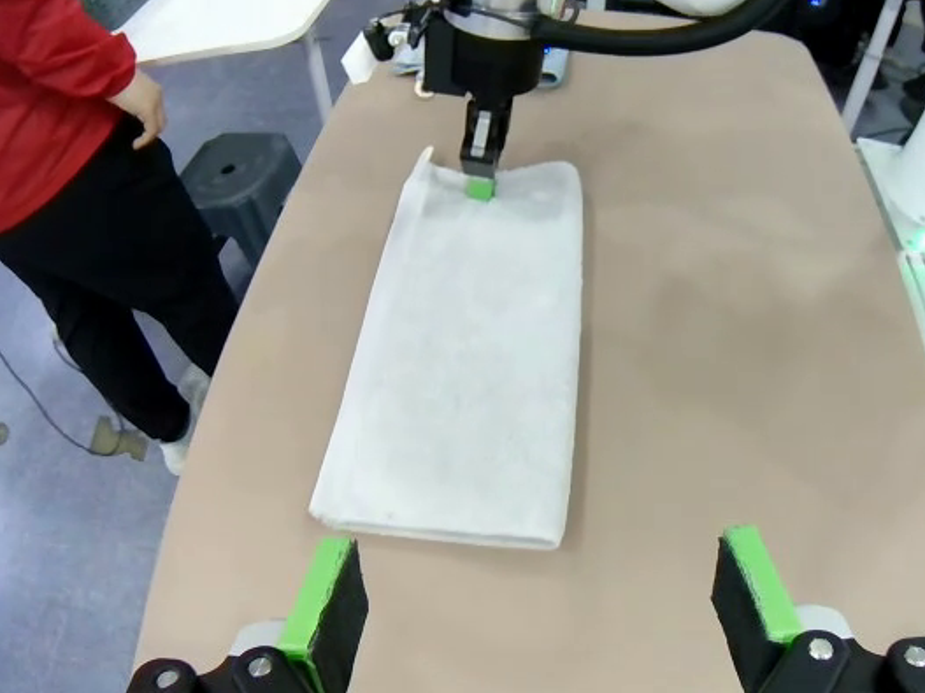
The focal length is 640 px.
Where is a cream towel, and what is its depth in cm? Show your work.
Location: (462, 364)
Edge pixels: (360, 336), (580, 359)
Apparent size = sqrt((580 - 360)**2 + (359 - 336)**2) = 221 px
Actual size ~ 17.1 cm
Distance from the camera = focal length * actual size / apparent size = 640 * 17.1 / 221 = 49.5 cm
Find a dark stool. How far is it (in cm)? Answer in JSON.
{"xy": [241, 169], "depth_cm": 129.7}
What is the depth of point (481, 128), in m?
0.472
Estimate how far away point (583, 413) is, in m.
0.460
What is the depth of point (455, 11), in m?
0.384
